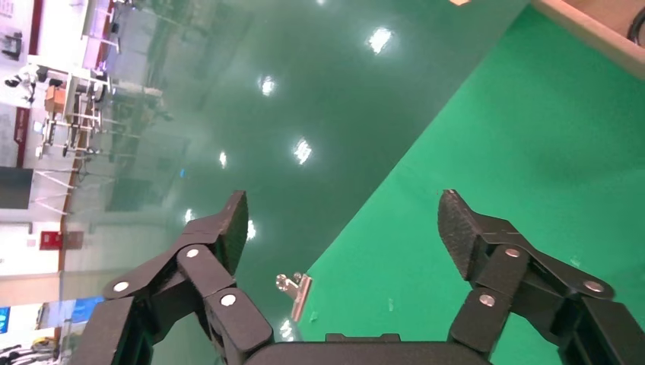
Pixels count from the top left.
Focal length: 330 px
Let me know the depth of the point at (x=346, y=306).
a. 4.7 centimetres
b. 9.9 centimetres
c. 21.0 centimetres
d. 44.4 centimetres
d
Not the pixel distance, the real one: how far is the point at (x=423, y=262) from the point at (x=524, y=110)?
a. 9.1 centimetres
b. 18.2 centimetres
b
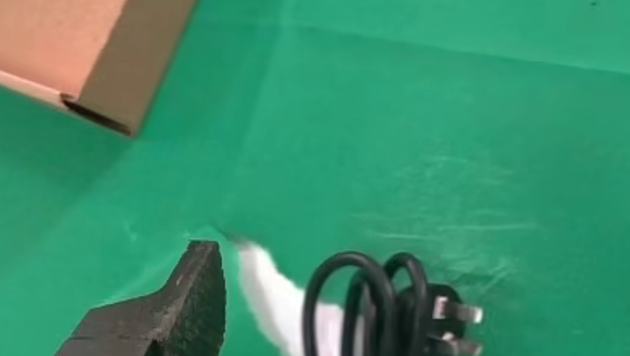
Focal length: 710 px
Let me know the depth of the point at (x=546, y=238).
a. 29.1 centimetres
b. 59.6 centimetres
a
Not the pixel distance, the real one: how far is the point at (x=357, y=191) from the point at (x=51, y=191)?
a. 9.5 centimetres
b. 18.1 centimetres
b
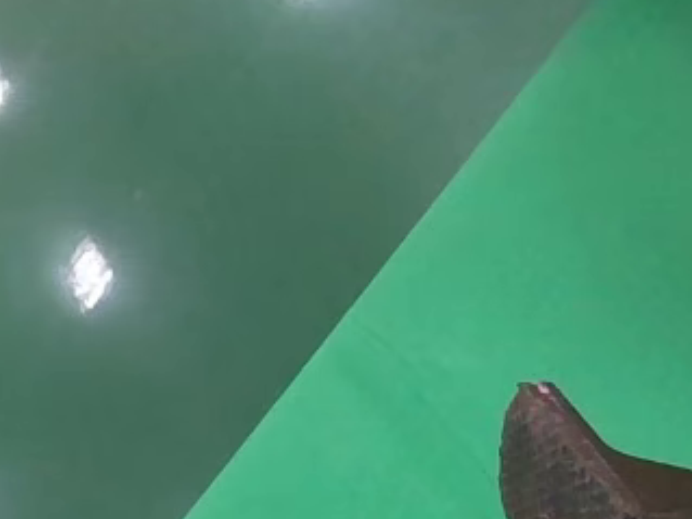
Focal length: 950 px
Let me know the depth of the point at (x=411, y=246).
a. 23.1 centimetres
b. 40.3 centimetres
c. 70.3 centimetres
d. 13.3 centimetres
b
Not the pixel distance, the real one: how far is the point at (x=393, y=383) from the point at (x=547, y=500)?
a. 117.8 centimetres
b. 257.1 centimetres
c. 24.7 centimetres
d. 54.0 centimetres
c
